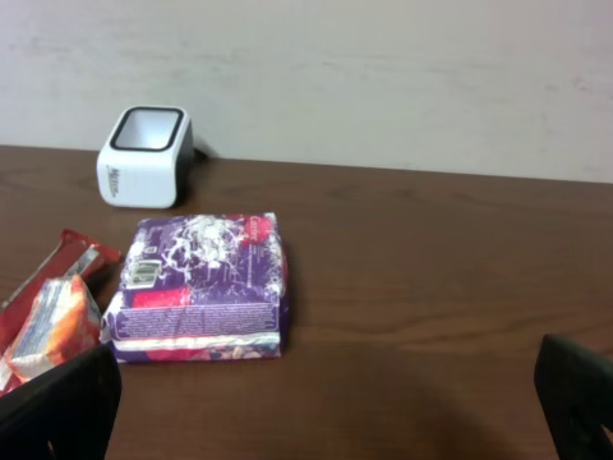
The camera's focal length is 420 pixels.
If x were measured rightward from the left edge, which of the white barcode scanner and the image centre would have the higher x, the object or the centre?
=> The centre
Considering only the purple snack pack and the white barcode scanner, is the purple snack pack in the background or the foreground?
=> The foreground
